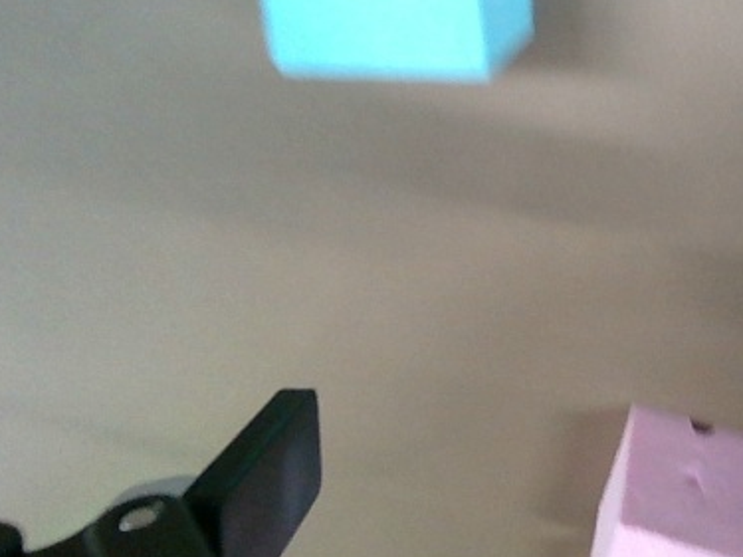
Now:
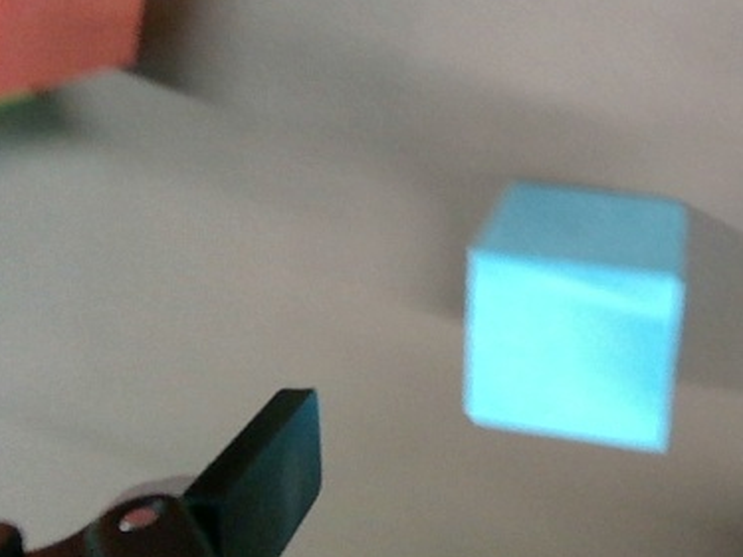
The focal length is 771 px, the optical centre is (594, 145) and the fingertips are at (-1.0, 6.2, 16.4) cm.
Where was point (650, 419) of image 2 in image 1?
[472, 38]
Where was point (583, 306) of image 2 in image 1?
out of view
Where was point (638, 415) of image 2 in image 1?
[459, 35]
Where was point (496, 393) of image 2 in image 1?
[300, 33]
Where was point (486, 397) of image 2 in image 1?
[291, 38]
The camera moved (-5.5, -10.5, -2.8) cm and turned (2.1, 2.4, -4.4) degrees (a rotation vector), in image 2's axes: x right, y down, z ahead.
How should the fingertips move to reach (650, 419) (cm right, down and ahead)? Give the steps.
Same point in image 1: (472, 38)
Lens distortion: small
With the camera's turn undone = (472, 38) rotated by (-2.1, -2.4, 4.4) degrees = (447, 56)
Shift in y = 56 - 419 = -363 px
Pixels from centre = 56 - 145 = -89 px
Depth = (focal length × move down - pixels from centre × move ahead) / shift = (771 × (-10.5) - (-89) × (-2.8)) / (-363) = (-8095.5 - 249.2) / (-363) = -8344.7 / (-363) = 23.0 cm
Right of the camera = (x - centre x) × depth / focal length = (650 - 594) × 23.0 / 771 = 1.7 cm
Down from the camera = (y - centre y) × depth / focal length = (419 - 145) × 23.0 / 771 = 8.2 cm
Offset = (right, down, depth) - fingertips = (1.7, 8.2, 23.0) - (-1.0, 6.2, 16.4) = (2.7, 2.0, 6.6) cm
If I closed now, would that point be between the fingertips? no
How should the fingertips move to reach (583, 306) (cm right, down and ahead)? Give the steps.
Same point in image 1: out of view, so can't triangulate
Depth by eye ≈ 22.1 cm
Right of the camera = (x - centre x) × depth / focal length = (583 - 594) × 22.1 / 771 = -0.3 cm
Down from the camera = (y - centre y) × depth / focal length = (306 - 145) × 22.1 / 771 = 4.6 cm
Offset = (right, down, depth) - fingertips = (-0.3, 4.6, 22.1) - (-1.0, 6.2, 16.4) = (0.7, -1.6, 5.7) cm
If I closed now, would that point be between the fingertips? no
